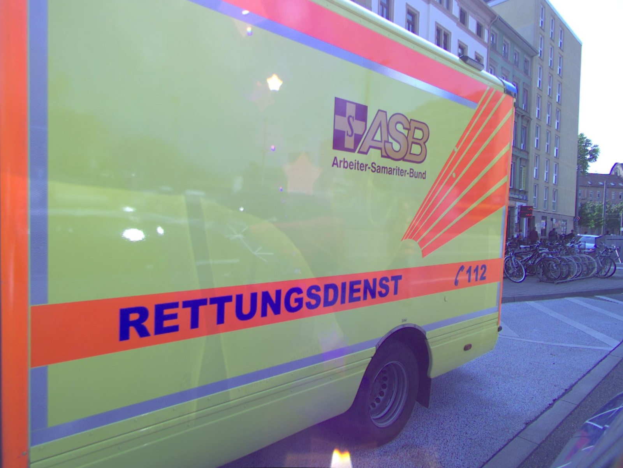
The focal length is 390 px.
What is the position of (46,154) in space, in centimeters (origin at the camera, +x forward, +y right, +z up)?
(118, -85, 24)

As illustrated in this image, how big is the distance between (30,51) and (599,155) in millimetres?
74292

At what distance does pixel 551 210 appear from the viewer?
40149mm

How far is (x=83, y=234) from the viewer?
1.28 meters

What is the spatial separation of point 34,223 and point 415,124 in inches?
80.7

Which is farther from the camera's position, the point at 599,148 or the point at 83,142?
the point at 599,148

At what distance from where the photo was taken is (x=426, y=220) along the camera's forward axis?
275 centimetres

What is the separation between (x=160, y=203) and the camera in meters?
1.32

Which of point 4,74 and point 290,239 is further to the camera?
point 290,239

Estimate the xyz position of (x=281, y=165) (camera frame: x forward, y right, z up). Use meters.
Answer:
(1.64, -0.13, 0.28)

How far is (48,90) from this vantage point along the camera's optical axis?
1.16 metres

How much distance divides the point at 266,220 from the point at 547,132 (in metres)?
44.3

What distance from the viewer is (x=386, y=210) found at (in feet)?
8.08

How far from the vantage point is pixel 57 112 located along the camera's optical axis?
4.12 feet

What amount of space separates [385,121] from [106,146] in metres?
1.58

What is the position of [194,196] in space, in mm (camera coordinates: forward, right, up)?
(1373, -425, 131)

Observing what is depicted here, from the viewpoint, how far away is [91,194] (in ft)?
4.05

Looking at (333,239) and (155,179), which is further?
(333,239)

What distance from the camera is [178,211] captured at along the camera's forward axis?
137cm

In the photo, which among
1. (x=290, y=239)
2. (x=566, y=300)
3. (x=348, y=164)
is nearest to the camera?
(x=290, y=239)

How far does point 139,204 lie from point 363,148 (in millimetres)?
1366

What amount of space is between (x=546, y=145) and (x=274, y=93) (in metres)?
44.1

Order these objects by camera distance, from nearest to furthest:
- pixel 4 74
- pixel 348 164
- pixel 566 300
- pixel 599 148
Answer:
pixel 4 74 < pixel 348 164 < pixel 566 300 < pixel 599 148
